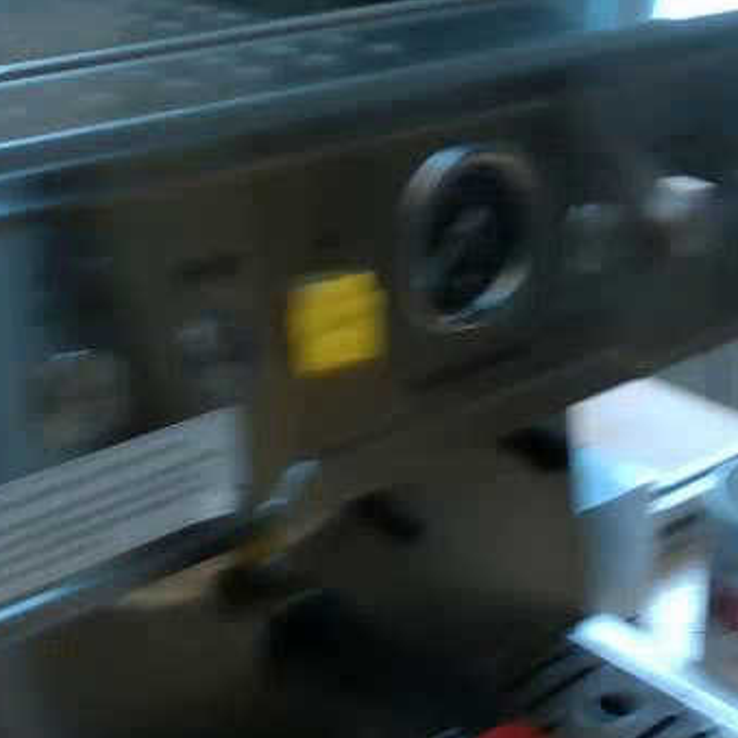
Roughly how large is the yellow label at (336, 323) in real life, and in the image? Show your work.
Actual size ≈ 2.3 cm
Edge pixels: (334, 272), (339, 370)
Size in the image = sqrt((339 - 334)^2 + (370 - 272)^2) = 98 px
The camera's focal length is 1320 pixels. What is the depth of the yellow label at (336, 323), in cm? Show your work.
Depth = focal length * actual size / size in the image = 1320 * 2.3 / 98 = 31.0 cm
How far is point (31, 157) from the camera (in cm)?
24.3
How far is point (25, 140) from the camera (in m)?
0.24
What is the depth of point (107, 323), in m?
0.27
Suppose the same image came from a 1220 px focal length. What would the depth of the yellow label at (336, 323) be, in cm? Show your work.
Depth = focal length * actual size / size in the image = 1220 * 2.3 / 98 = 28.6 cm
